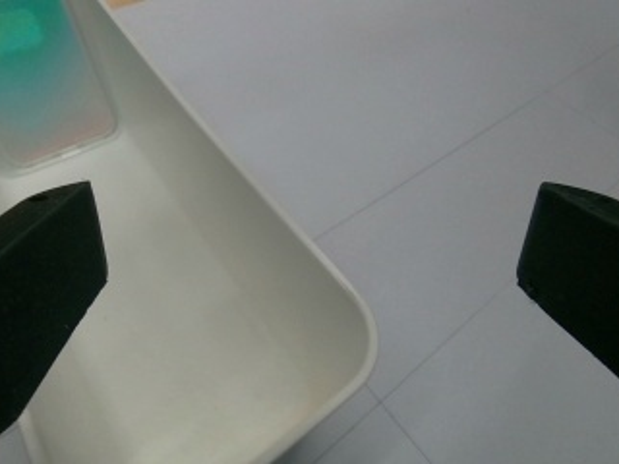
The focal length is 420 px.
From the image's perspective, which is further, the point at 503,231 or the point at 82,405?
the point at 503,231

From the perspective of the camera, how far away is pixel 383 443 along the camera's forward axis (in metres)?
0.200

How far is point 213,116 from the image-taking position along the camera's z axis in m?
0.310

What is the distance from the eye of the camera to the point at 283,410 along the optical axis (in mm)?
200

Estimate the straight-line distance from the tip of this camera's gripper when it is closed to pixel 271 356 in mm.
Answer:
127

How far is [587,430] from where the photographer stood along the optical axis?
8.60 inches

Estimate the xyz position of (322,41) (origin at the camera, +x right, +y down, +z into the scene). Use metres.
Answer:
(0.011, -0.173, 0.382)

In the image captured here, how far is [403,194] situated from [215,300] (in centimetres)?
14.5

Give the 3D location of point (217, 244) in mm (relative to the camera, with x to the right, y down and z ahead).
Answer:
(-52, 7, 234)

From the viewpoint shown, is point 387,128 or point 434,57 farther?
point 434,57

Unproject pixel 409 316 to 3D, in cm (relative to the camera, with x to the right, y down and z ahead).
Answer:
(5.6, 4.7, 24.0)

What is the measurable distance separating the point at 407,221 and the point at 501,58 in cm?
22.9

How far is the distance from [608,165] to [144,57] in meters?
0.341

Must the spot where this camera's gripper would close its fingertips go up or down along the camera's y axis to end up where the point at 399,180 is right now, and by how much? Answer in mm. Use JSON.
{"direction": "up", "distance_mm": 31}

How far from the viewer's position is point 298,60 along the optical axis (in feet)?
1.183

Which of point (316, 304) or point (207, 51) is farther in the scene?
point (207, 51)

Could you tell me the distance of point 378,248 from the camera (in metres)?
0.263

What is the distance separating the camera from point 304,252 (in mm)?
148

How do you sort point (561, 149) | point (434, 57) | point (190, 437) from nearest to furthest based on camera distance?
point (190, 437) → point (561, 149) → point (434, 57)

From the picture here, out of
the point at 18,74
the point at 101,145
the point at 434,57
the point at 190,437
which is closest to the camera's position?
the point at 190,437

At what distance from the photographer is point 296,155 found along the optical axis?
0.298 meters

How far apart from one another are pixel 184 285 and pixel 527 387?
191 millimetres

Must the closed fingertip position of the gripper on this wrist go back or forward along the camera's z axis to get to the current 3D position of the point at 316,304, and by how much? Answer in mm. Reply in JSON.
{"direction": "forward", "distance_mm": 50}

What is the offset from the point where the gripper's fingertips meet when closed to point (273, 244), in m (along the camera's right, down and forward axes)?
(-0.013, 0.010, 0.059)

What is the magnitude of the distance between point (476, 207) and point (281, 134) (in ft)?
0.479

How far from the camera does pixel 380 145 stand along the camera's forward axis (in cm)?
31.4

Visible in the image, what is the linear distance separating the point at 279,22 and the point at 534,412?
36.5 centimetres
